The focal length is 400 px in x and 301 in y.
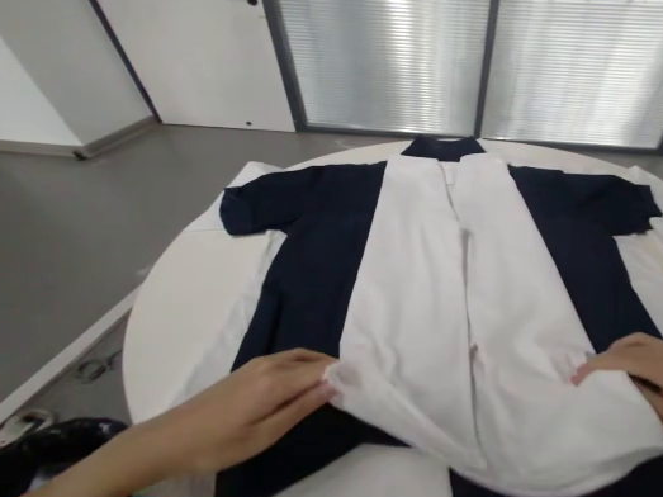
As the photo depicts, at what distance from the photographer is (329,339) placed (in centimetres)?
44.3

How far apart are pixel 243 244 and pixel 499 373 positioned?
0.382 meters

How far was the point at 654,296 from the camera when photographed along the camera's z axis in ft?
1.316

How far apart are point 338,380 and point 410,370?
0.101 m

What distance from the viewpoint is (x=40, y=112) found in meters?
2.398

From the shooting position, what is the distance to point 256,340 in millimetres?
459

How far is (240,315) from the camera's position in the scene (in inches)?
19.55

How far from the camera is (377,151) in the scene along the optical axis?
72.3 cm

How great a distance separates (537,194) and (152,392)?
1.817ft

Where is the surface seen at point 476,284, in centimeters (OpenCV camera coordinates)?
(16.1, 5.4, 44.1)

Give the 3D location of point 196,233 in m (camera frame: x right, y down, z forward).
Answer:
(-0.179, -0.034, 0.632)

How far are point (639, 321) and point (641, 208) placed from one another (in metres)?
0.245

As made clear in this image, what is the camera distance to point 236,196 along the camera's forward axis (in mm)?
679

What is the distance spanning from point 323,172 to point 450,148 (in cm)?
23.4

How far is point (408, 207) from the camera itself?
585 mm

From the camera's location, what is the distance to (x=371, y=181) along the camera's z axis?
2.159 feet

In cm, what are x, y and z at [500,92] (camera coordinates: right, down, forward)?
(181.7, -225.9, 385.2)

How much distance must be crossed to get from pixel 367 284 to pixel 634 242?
36.0cm
